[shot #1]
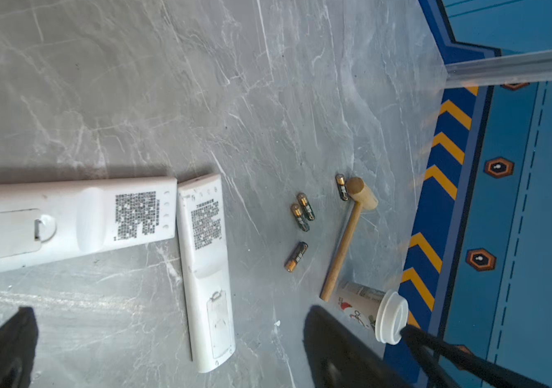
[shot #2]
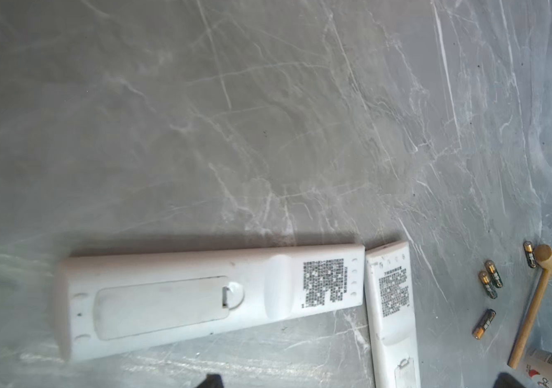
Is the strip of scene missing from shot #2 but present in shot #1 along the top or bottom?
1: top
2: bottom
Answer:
2
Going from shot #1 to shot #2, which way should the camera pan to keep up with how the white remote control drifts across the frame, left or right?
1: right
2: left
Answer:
1
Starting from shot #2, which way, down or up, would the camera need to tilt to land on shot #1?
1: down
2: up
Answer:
1
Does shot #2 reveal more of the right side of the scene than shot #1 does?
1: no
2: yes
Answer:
1
